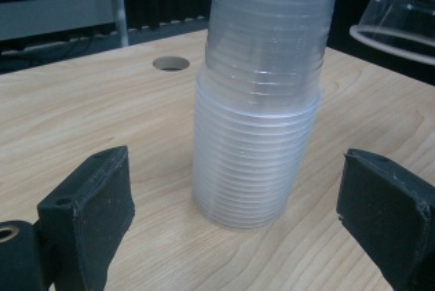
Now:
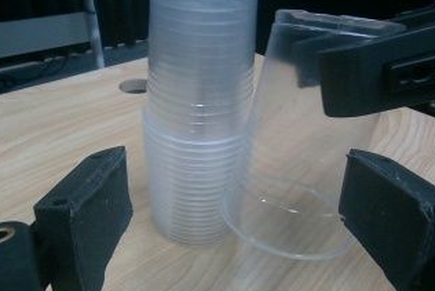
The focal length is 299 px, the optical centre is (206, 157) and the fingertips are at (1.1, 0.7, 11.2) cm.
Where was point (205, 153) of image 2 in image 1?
[264, 128]
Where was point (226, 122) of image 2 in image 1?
[292, 94]
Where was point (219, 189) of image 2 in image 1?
[274, 169]
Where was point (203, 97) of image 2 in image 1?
[270, 63]
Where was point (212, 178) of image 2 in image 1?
[268, 157]
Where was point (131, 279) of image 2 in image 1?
[173, 260]
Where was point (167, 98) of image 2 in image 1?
[228, 64]
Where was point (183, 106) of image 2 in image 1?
[246, 73]
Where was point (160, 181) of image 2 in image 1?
[208, 156]
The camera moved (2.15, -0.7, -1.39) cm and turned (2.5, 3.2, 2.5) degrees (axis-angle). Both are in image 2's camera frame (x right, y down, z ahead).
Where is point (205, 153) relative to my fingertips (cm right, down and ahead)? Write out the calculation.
In image 1: (264, 128)
Lens distortion: small
Corrected for the turn = (264, 128) rotated by (-2.5, -3.2, -2.5) degrees = (246, 139)
Disparity in x = 246 − 205 = 41 px
Pixels from centre = 246 − 206 = 40 px
Depth = (focal length × move right − pixels from centre × move ahead) / disparity = (299 × 2.15 − 40 × (-1.39)) / 41 = (642.85 − (-55.6)) / 41 = 698.45 / 41 = 17.0 cm
Right of the camera = (x − centre x) × depth / focal length = (205 − 206) × 17.0 / 299 = -0.1 cm
Down from the camera = (y − centre y) × depth / focal length = (153 − 157) × 17.0 / 299 = -0.2 cm
From the fingertips = (right, down, depth) − fingertips = (-0.1, -0.2, 17.0) − (1.1, 0.7, 11.2) = (-1.2, -0.9, 5.8) cm
Between the fingers? no
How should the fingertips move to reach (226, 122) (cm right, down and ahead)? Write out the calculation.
In image 1: (292, 94)
Lens distortion: small
Corrected for the turn = (292, 94) rotated by (-2.5, -3.2, -2.5) degrees = (271, 105)
Disparity in x = 271 − 226 = 45 px
Pixels from centre = 271 − 206 = 65 px
Depth = (focal length × move right − pixels from centre × move ahead) / disparity = (299 × 2.15 − 65 × (-1.39)) / 45 = (642.85 − (-90.35)) / 45 = 733.2 / 45 = 16.3 cm
Right of the camera = (x − centre x) × depth / focal length = (226 − 206) × 16.3 / 299 = 1.1 cm
Down from the camera = (y − centre y) × depth / focal length = (122 − 157) × 16.3 / 299 = -1.9 cm
From the fingertips = (right, down, depth) − fingertips = (1.1, -1.9, 16.3) − (1.1, 0.7, 11.2) = (0.0, -2.6, 5.1) cm
Between the fingers? no
